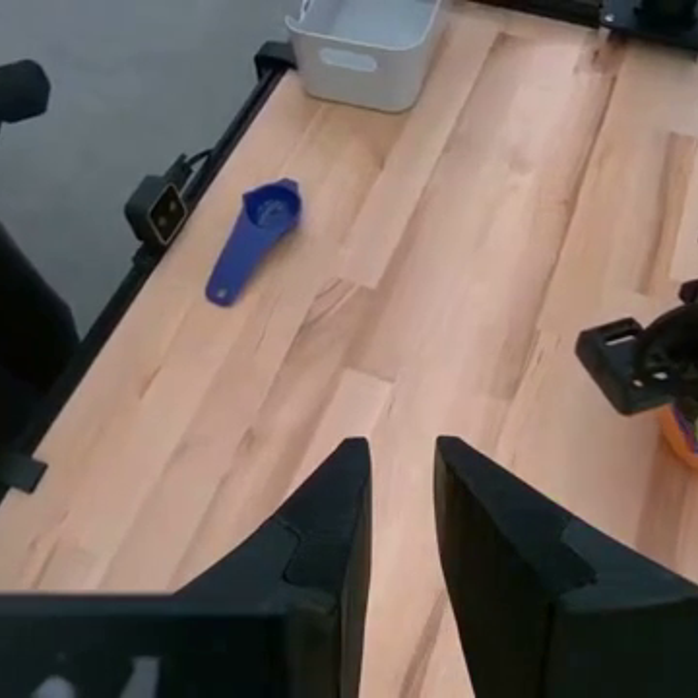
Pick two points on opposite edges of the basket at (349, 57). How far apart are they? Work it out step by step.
True size: about 13.2 cm
Edges: (297, 56), (431, 56)
Size in the image = 431 - 297 = 134 px
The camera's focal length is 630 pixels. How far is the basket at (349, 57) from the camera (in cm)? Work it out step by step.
Depth = focal length * true size / size in the image = 630 * 13.2 / 134 = 62.1 cm
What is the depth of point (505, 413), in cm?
49.4
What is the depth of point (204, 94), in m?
1.884
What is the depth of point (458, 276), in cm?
55.5
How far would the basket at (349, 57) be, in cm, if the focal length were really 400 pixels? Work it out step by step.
Depth = focal length * true size / size in the image = 400 * 13.2 / 134 = 39.4 cm
